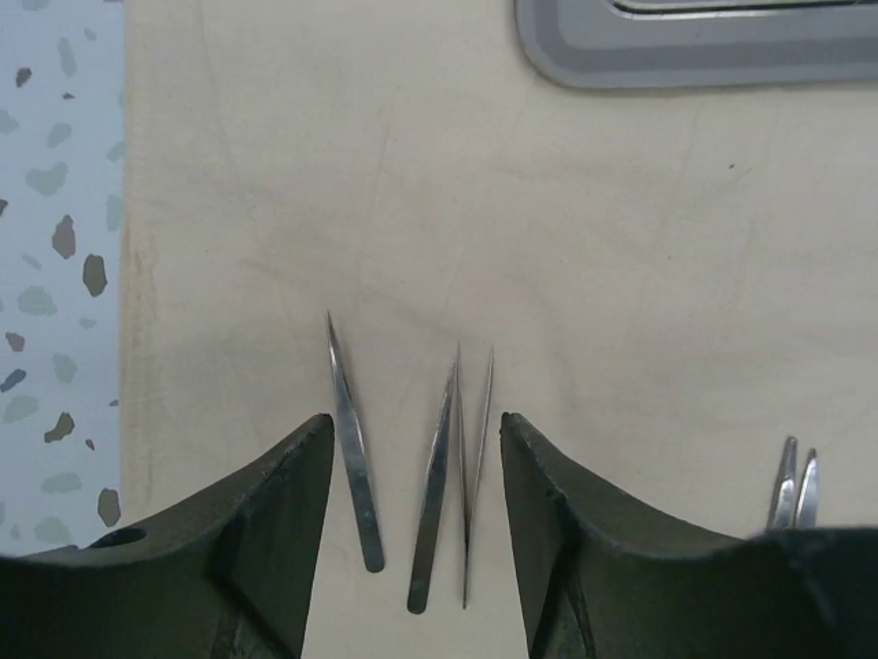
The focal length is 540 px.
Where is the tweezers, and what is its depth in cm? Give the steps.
Location: (349, 431)
Opposite edges: (326, 320), (376, 571)
Apparent span = sqrt((376 - 326)^2 + (571 - 320)^2) = 256 px
True span ≈ 12.8 cm
Distance from the camera = focal length * true span / apparent span = 540 * 12.8 / 256 = 27.0 cm
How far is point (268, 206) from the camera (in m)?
0.255
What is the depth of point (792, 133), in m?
0.245
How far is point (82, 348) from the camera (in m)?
0.265
